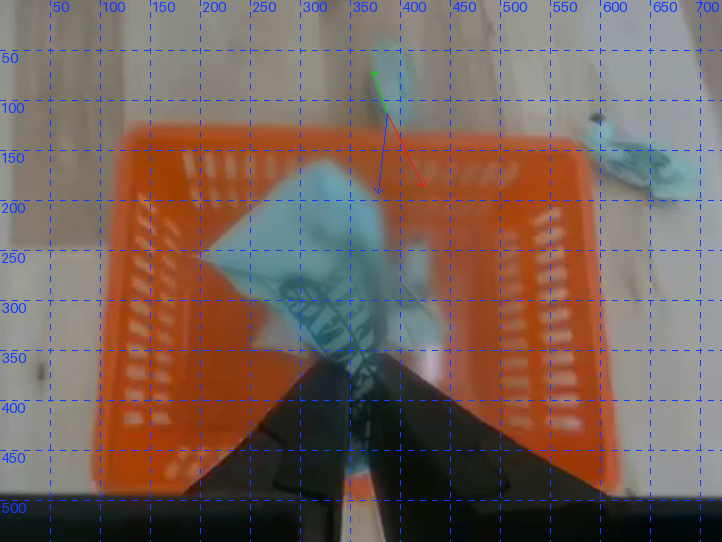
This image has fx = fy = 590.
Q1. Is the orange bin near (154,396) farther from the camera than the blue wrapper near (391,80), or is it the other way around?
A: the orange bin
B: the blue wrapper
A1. B

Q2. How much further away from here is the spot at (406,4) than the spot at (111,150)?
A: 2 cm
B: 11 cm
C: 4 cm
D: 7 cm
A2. C

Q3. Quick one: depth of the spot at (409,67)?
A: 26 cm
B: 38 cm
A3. A

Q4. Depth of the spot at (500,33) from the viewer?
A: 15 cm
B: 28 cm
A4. B

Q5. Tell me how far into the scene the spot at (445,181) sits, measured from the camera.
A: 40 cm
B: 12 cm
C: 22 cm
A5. C

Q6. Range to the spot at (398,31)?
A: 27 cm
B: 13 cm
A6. A

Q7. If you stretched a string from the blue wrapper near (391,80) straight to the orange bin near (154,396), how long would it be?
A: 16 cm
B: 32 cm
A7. A

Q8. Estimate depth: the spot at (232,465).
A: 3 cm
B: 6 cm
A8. B

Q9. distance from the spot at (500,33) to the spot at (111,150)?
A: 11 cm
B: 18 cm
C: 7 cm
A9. B

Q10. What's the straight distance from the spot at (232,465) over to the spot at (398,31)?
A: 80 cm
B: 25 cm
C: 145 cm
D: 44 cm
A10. B

